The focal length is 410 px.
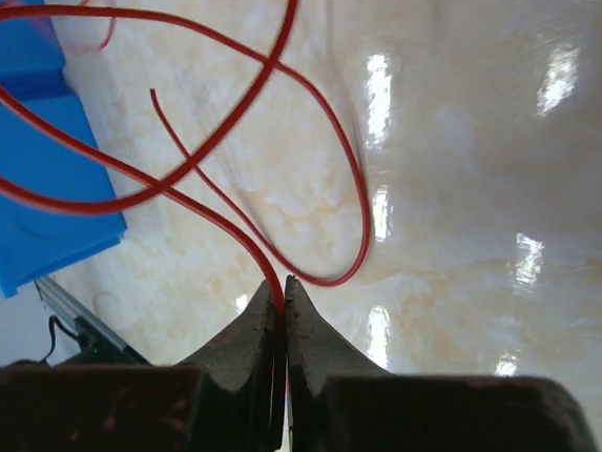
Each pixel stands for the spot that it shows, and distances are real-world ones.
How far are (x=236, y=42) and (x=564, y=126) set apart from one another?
5.96 inches

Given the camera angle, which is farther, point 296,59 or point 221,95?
point 221,95

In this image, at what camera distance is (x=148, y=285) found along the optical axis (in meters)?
0.402

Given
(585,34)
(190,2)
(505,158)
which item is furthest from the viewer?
(190,2)

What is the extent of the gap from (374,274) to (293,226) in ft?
0.176

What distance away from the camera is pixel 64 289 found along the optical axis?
0.646 meters

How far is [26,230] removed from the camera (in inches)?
12.55

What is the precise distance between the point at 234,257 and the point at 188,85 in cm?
11.3

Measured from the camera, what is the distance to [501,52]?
0.433 feet

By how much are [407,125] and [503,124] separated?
0.117 ft

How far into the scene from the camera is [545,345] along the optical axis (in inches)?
6.21

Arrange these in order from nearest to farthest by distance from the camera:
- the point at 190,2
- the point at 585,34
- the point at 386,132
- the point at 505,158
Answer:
the point at 585,34
the point at 505,158
the point at 386,132
the point at 190,2

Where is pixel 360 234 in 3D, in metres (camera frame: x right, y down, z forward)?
(0.029, 0.004, 0.199)

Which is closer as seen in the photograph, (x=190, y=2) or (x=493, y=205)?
(x=493, y=205)

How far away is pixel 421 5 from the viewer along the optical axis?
142mm

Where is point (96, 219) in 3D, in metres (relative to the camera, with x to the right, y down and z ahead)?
(-0.182, -0.006, 0.360)

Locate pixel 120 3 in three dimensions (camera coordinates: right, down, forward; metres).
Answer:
(-0.117, -0.144, 0.261)

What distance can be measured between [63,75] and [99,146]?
70 mm

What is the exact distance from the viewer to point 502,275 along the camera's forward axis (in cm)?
15.9

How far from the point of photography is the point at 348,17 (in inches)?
6.38

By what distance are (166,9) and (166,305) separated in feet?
0.853

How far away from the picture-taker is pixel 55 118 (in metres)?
0.337
